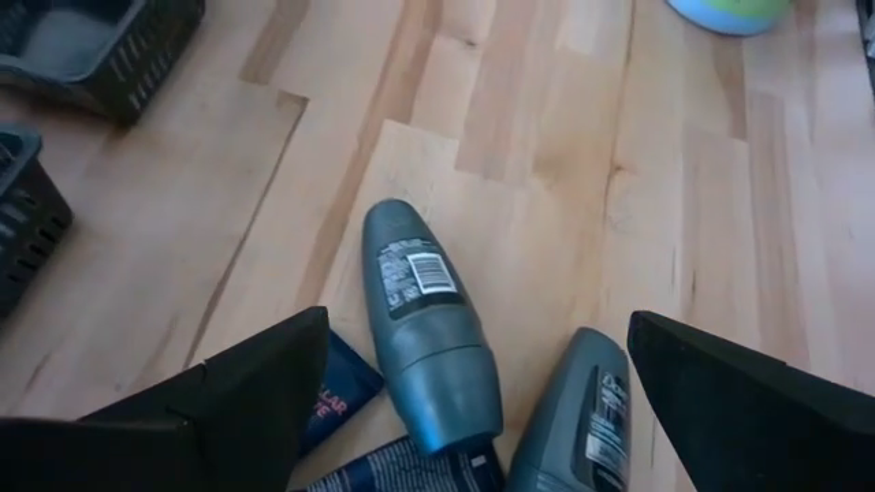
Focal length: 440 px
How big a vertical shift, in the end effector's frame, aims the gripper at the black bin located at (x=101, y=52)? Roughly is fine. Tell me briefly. About 0.07 metres up.
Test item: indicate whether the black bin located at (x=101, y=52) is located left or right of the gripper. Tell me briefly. Left!
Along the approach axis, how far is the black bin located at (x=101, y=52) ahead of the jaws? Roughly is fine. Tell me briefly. Looks like 0.10 metres.
